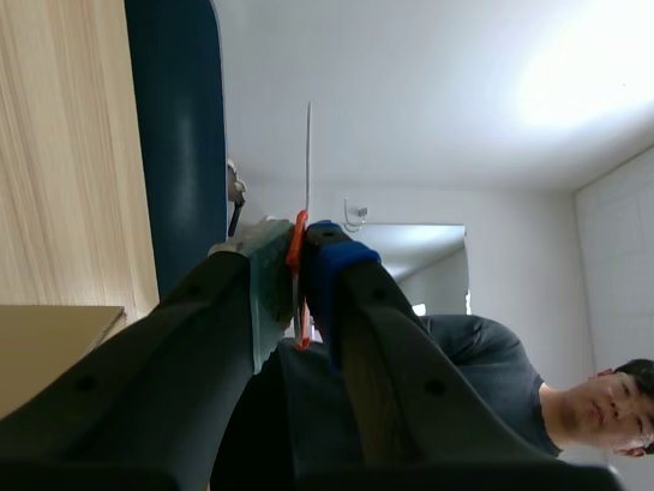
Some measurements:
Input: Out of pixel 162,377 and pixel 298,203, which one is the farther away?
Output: Pixel 298,203.
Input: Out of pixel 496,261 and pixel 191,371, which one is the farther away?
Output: Pixel 496,261.
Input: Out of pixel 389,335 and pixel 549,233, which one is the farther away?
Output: Pixel 549,233.
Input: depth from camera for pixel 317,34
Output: Around 4.8 ft.
